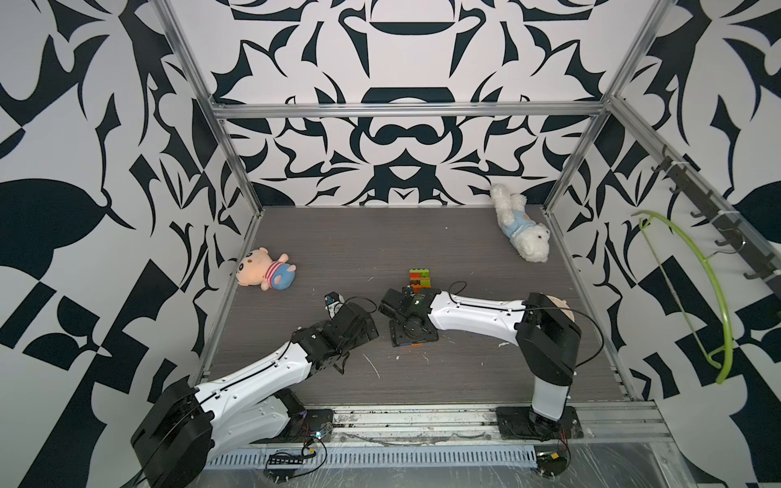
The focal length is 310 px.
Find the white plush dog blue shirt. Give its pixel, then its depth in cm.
(530, 237), 102.0 cm
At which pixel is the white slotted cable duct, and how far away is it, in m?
(494, 454), 0.722 m
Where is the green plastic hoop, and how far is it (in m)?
(643, 222), 0.804 m
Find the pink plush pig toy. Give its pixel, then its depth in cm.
(255, 266), 94.9 cm
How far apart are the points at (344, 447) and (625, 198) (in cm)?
100.3
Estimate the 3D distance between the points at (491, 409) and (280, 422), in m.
0.511
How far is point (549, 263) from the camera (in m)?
1.063
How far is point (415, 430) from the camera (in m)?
0.749
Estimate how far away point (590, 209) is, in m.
1.039
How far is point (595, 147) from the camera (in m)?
1.014
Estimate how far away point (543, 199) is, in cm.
125.3
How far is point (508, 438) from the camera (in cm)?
73.3
